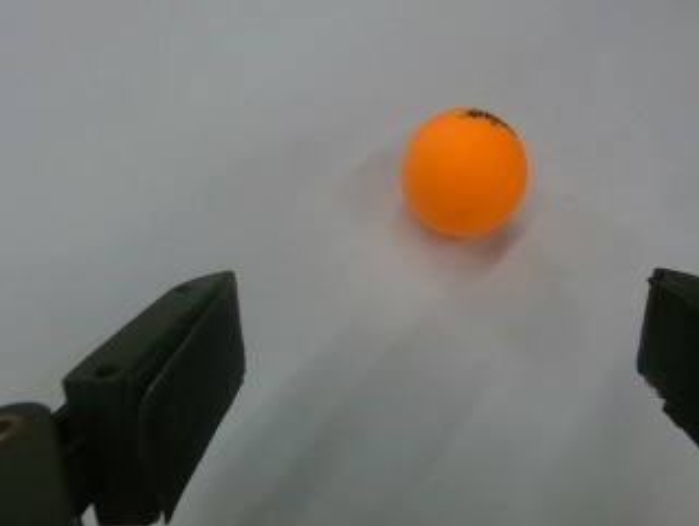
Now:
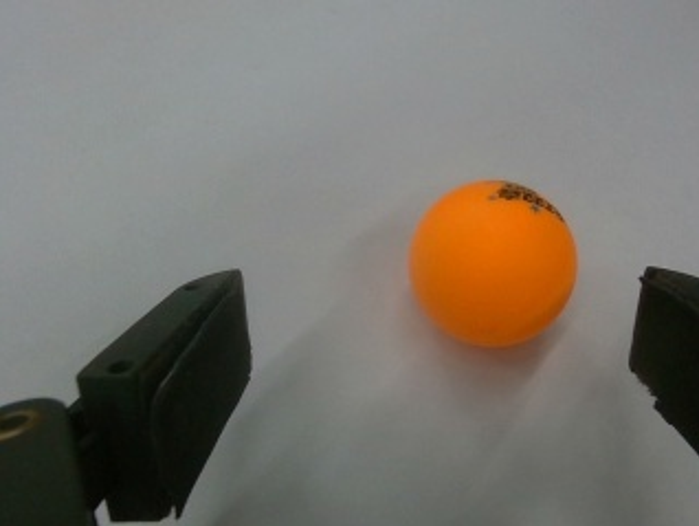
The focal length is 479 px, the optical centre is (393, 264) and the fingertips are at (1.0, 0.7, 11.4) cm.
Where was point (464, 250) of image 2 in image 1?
[442, 156]
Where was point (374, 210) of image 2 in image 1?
[370, 147]
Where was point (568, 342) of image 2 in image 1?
[527, 242]
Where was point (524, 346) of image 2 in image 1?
[489, 234]
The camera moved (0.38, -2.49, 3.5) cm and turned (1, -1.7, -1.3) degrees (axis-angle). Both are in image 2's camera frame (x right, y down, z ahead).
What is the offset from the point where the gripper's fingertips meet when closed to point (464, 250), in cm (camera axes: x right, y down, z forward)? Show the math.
In image 1: (442, 156)
Lens distortion: small
With the camera's turn undone = (442, 156) rotated by (-1, 1.7, 1.3) degrees = (459, 166)
Disparity in y = 166 − 250 = -84 px
Pixels from centre = 166 − 264 = -98 px
Depth = (focal length × move down − pixels from centre × move ahead) ÷ disparity = (479 × (-2.49) − (-98) × 3.5) ÷ (-84) = (-1192.71 − (-343)) ÷ (-84) = -849.71 ÷ (-84) = 10.1 cm
Right of the camera = (x − centre x) × depth ÷ focal length = (464 − 393) × 10.1 ÷ 479 = 1.5 cm
Down from the camera = (y − centre y) × depth ÷ focal length = (250 − 264) × 10.1 ÷ 479 = -0.3 cm
From the fingertips = (right, down, depth) − fingertips = (1.5, -0.3, 10.1) − (1.0, 0.7, 11.4) = (0.5, -1.0, -1.3) cm
Between the fingers? maybe
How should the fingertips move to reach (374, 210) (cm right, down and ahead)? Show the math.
In image 1: (370, 147)
Lens distortion: small
With the camera's turn undone = (370, 147) rotated by (-1, 1.7, 1.3) degrees = (387, 156)
Disparity in y = 156 − 210 = -54 px
Pixels from centre = 156 − 264 = -108 px
Depth = (focal length × move down − pixels from centre × move ahead) ÷ disparity = (479 × (-2.49) − (-108) × 3.5) ÷ (-54) = (-1192.71 − (-378)) ÷ (-54) = -814.71 ÷ (-54) = 15.1 cm
Right of the camera = (x − centre x) × depth ÷ focal length = (374 − 393) × 15.1 ÷ 479 = -0.6 cm
Down from the camera = (y − centre y) × depth ÷ focal length = (210 − 264) × 15.1 ÷ 479 = -1.7 cm
From the fingertips = (right, down, depth) − fingertips = (-0.6, -1.7, 15.1) − (1.0, 0.7, 11.4) = (-1.6, -2.4, 3.7) cm
Between the fingers? no
